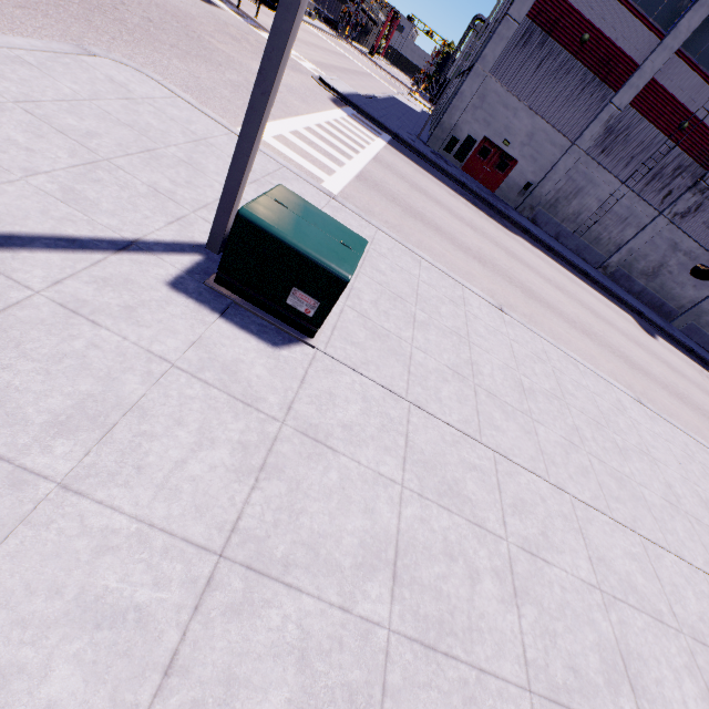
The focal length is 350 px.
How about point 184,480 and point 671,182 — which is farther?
point 671,182

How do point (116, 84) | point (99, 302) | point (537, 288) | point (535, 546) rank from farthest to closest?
point (537, 288) > point (116, 84) > point (535, 546) > point (99, 302)

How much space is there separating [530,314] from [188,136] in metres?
10.1

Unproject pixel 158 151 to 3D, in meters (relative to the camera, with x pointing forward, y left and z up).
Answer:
(5.62, 3.10, 3.23)

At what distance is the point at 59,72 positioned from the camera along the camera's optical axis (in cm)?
566

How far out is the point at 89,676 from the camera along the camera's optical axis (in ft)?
6.01

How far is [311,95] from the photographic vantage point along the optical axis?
16.5m

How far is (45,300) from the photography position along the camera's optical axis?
119 inches

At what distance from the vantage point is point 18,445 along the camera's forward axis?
90.2 inches

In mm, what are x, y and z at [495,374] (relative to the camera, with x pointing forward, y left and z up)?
(6473, -2579, -374)

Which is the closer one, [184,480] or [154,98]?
[184,480]

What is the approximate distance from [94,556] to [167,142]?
6.32 meters

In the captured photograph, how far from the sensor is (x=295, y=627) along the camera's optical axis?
2.42 meters

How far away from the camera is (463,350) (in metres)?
6.46

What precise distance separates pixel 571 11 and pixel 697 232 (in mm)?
16563

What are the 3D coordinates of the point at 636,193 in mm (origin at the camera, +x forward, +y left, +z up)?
(23734, -18876, 10792)

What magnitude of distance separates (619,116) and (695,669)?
2829 centimetres

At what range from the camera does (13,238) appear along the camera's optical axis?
327cm

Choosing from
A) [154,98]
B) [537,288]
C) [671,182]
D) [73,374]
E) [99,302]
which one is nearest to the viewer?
[73,374]

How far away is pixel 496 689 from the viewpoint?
2828 millimetres

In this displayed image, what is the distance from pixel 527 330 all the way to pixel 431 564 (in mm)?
7351

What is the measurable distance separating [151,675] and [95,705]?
246 millimetres

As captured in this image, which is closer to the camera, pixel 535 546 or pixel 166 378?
pixel 166 378
